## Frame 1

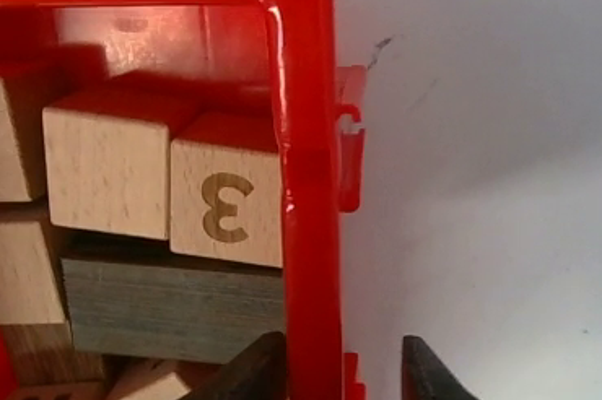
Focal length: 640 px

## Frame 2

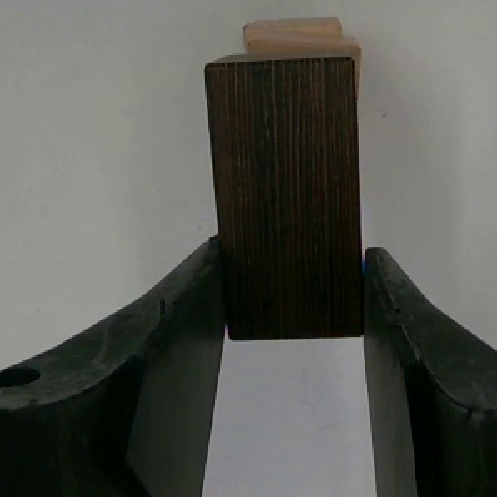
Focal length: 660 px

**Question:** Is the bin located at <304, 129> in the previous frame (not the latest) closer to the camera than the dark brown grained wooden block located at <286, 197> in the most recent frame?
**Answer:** yes

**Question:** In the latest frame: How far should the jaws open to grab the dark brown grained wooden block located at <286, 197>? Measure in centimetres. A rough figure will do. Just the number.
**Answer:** 3

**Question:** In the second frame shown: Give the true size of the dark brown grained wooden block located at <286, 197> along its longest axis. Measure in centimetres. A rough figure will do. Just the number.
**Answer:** 6

